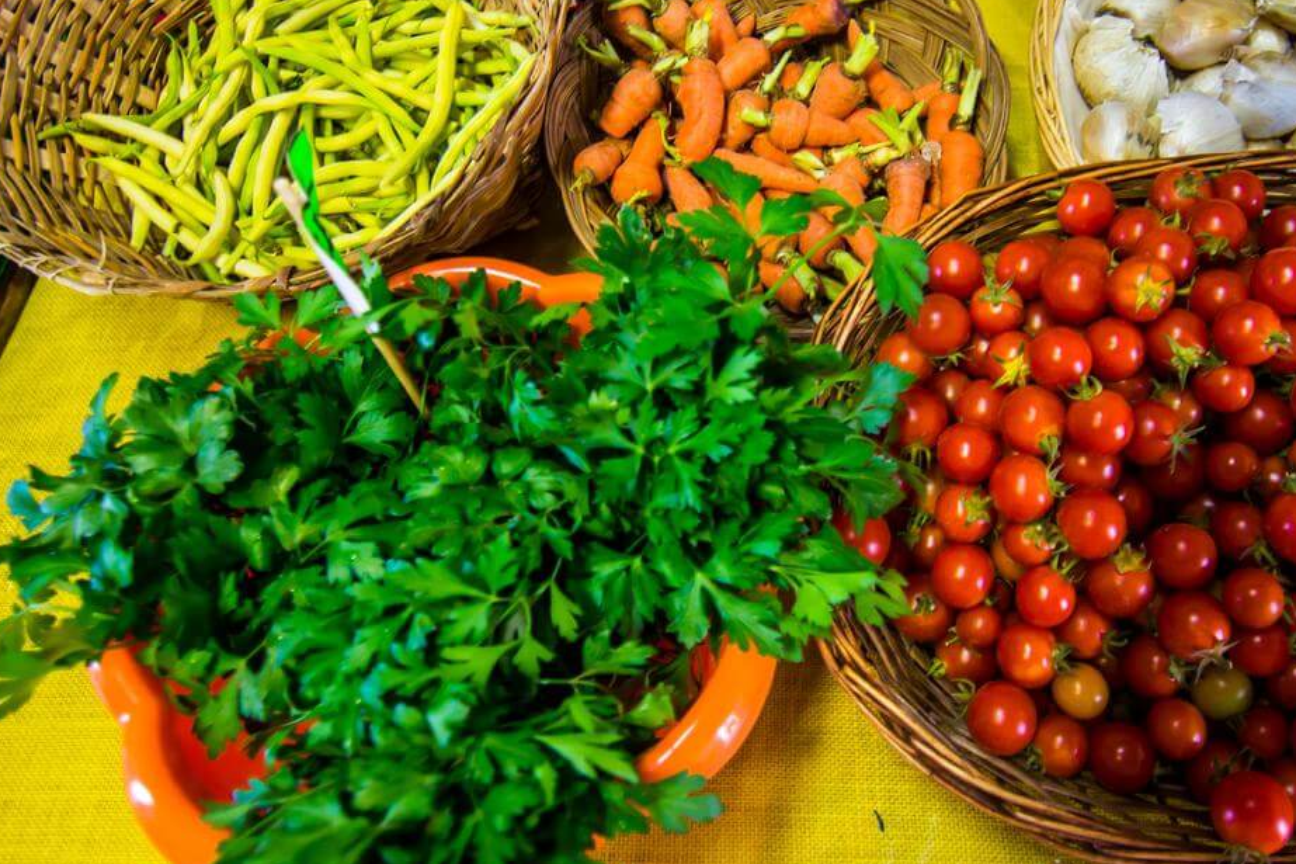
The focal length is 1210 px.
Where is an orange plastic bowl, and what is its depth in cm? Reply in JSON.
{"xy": [216, 781], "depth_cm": 47.6}
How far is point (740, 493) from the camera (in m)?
0.44
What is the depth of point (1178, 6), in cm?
70.6
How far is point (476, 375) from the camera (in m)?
0.47
